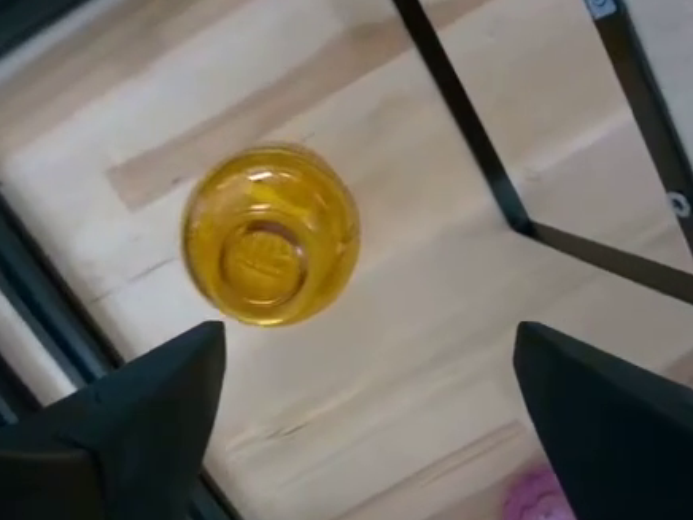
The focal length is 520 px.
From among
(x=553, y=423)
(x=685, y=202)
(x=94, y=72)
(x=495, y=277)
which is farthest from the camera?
(x=495, y=277)

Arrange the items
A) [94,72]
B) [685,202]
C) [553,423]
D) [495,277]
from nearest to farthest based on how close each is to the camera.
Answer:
[553,423] → [685,202] → [94,72] → [495,277]

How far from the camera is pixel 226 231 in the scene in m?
0.164

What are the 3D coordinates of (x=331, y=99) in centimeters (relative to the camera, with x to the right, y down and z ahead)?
(-0.8, -8.0, 25.6)

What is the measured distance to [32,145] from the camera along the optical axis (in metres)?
0.251

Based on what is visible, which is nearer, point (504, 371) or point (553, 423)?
point (553, 423)

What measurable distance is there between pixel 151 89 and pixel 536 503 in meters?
0.306

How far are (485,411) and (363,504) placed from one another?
0.094 meters

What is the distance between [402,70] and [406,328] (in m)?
0.136

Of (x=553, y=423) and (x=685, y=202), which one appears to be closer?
(x=553, y=423)

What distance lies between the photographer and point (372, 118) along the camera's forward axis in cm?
26.0

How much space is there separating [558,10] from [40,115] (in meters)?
0.261

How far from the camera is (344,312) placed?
283 millimetres

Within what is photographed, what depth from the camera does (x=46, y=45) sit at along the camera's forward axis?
0.241 m

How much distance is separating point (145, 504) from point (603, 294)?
0.916 ft

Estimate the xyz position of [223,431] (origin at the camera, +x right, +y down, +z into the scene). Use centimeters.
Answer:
(-7.1, 9.9, 29.5)

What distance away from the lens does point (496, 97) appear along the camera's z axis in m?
0.262

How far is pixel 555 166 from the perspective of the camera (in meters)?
0.272

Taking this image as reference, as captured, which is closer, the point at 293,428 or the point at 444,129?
the point at 444,129

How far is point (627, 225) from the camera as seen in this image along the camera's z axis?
0.925ft

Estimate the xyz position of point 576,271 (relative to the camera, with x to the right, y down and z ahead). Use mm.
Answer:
(126, 6, 286)

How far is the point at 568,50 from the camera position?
0.258 m

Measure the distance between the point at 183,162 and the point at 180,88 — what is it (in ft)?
0.120
